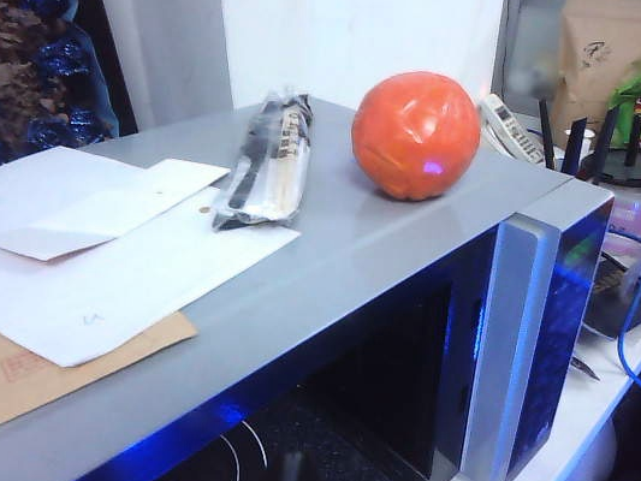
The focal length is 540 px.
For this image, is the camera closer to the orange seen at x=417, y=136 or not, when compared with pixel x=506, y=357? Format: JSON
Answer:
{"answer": true}
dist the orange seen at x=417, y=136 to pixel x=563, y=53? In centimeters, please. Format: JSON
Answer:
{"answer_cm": 84.3}
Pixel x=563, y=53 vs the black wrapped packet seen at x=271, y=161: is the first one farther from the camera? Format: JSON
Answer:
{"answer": true}
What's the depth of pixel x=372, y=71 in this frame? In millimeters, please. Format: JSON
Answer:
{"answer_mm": 775}
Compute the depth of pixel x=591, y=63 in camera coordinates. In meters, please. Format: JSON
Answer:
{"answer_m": 0.934}
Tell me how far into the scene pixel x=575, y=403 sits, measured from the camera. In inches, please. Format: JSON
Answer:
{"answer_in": 21.2}
